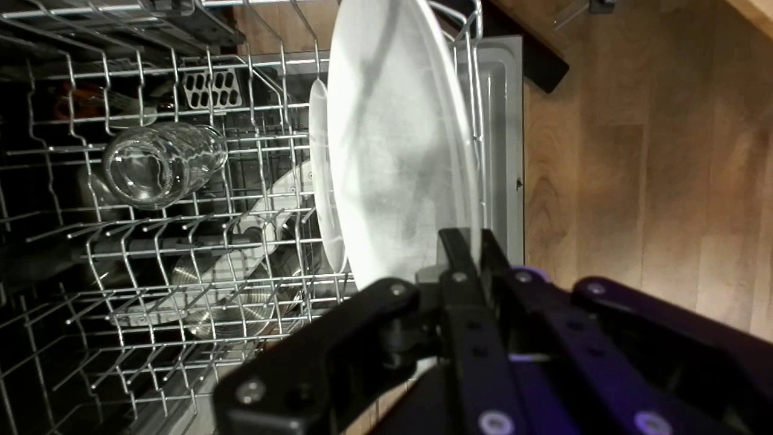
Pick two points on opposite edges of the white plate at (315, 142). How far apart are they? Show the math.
True size ≈ 20.2 cm
Opposite edges: (313, 83), (335, 270)
Size in the image = √((335 − 313)² + (270 − 83)²) = 188 px
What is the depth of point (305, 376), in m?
0.089
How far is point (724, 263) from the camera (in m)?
1.172
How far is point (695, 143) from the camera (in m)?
1.111
